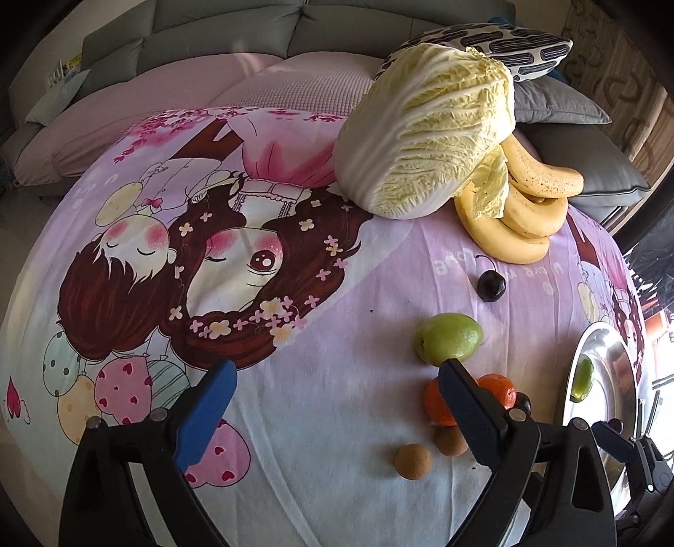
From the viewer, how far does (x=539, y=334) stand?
199mm

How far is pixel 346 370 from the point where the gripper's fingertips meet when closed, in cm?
4.7

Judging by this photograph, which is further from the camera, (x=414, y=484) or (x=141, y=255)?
(x=141, y=255)

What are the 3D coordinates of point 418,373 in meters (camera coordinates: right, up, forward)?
(0.061, -0.062, 0.175)

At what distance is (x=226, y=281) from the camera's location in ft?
0.63

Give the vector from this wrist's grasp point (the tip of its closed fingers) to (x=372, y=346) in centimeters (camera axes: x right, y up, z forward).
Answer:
(2.6, -0.6, 5.0)

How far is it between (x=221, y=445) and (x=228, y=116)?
41.6 centimetres

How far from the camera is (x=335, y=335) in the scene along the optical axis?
182 mm

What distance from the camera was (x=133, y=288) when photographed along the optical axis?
174 mm

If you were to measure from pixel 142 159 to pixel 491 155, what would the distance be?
0.39m

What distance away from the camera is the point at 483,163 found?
0.501ft

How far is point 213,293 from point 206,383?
115mm

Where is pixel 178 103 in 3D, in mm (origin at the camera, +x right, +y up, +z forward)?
(-338, 401, 369)

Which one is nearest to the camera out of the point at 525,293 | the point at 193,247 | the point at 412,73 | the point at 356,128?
the point at 412,73

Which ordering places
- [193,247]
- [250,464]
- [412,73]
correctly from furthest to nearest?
[193,247] → [250,464] → [412,73]

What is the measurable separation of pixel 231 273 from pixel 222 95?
464 mm

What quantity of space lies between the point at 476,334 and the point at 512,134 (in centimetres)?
17.9

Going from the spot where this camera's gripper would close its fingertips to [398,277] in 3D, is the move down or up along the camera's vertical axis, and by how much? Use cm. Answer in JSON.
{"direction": "up", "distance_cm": 4.4}

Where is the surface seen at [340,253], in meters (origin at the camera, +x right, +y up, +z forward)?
(0.004, 0.029, 0.212)

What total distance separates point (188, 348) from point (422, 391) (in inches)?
6.87

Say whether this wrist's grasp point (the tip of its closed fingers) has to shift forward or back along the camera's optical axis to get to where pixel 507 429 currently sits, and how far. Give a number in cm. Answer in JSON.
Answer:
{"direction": "back", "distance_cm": 7.0}

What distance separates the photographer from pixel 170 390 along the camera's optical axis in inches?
5.84

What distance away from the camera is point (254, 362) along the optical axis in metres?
0.17

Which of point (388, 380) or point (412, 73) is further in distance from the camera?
point (388, 380)

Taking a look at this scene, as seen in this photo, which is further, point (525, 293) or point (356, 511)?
point (525, 293)

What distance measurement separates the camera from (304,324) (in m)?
0.18

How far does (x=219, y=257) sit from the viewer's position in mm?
199
